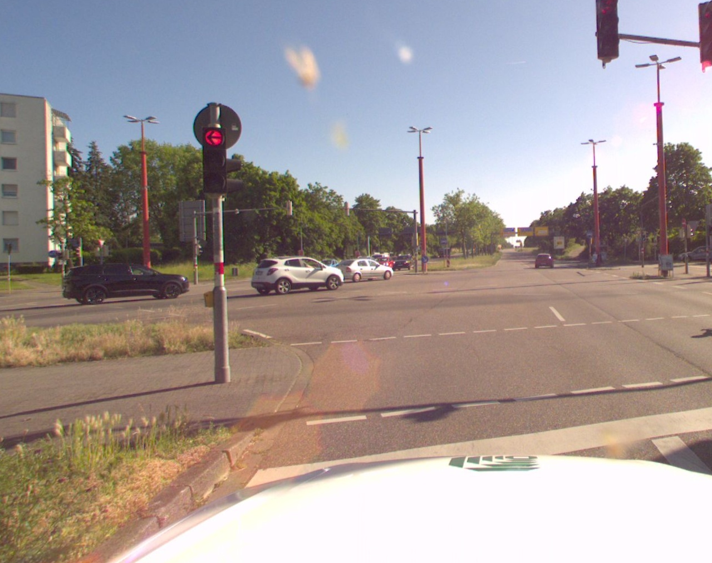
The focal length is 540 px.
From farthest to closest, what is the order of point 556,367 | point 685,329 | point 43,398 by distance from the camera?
point 685,329 > point 43,398 > point 556,367

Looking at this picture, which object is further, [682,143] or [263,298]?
[682,143]

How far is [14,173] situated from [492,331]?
67.0m

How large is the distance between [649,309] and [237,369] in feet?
33.5

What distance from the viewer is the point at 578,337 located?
9306mm

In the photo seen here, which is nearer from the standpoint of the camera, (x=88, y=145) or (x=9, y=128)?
(x=9, y=128)

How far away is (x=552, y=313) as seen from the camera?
12988 mm

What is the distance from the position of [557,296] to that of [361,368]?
38.3 ft

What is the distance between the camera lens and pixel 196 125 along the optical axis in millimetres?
7574

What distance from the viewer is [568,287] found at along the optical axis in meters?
22.0

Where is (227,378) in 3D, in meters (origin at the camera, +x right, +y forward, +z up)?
(-1.50, 7.51, -1.19)

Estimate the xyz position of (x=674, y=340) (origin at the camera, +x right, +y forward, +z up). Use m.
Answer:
(5.47, 8.37, -1.04)

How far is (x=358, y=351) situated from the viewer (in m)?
9.21

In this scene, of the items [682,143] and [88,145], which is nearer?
[682,143]

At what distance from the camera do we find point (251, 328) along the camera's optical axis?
1311cm

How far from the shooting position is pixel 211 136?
7.15 metres

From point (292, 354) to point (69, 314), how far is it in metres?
14.0

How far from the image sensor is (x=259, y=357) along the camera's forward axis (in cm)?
934

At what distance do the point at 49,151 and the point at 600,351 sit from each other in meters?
72.6

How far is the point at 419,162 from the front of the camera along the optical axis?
4780cm

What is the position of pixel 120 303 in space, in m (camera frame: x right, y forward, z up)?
(-9.10, 25.12, -0.81)

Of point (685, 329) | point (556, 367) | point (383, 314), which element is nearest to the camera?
point (556, 367)

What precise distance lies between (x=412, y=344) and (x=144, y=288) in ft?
63.0
